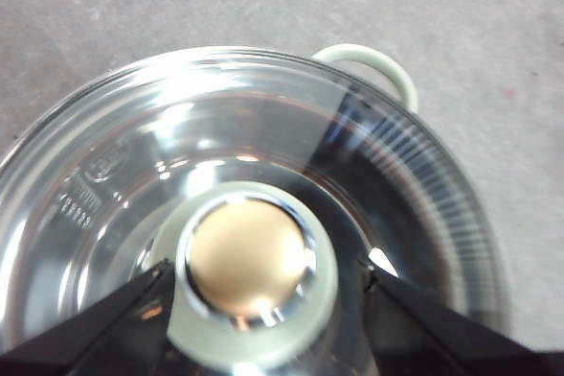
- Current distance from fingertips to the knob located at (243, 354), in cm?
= 3.9
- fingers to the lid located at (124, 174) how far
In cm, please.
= 13.3
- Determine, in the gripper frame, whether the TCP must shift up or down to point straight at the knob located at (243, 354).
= down
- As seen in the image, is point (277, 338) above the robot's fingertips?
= no
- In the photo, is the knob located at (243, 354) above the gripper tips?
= no
